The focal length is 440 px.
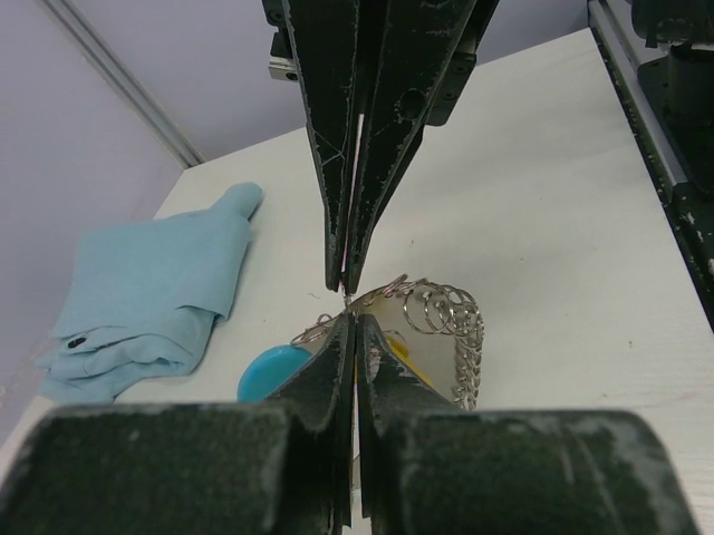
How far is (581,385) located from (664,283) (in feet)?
0.305

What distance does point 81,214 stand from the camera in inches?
25.77

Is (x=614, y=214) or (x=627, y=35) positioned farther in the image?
(x=627, y=35)

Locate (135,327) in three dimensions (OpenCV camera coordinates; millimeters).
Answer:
(-240, 64, 455)

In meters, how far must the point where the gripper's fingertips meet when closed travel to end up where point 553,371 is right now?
0.193

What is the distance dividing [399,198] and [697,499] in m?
0.348

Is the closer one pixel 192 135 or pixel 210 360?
pixel 210 360

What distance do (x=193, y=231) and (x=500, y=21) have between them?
0.505 meters

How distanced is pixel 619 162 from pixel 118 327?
53.0 cm

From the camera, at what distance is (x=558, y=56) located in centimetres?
52.6

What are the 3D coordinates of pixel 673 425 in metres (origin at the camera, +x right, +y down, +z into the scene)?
(0.171, 0.088, 0.238)

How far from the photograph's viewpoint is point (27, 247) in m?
0.578

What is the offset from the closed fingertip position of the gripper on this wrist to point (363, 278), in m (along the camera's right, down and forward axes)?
(0.002, -0.008, 0.272)

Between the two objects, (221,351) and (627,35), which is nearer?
(221,351)

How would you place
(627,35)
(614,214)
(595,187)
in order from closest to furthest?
(614,214) < (595,187) < (627,35)

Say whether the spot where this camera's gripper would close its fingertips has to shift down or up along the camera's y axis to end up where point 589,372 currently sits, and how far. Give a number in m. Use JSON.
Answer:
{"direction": "down", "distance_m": 0.049}

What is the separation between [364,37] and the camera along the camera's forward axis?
117mm

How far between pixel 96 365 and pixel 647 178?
0.547 m

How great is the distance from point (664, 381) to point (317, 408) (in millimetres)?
262

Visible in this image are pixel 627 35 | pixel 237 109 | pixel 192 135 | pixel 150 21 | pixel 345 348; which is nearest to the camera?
pixel 345 348

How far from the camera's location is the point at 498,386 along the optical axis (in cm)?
29.5

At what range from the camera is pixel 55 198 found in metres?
0.622

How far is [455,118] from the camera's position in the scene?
535 mm

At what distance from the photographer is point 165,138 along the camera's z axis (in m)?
0.817

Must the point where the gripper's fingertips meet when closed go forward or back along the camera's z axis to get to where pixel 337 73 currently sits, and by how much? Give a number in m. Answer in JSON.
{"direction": "back", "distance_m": 0.027}

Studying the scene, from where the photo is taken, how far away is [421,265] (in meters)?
0.399

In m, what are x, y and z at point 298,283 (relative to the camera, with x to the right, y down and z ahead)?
(-0.069, 0.018, 0.459)
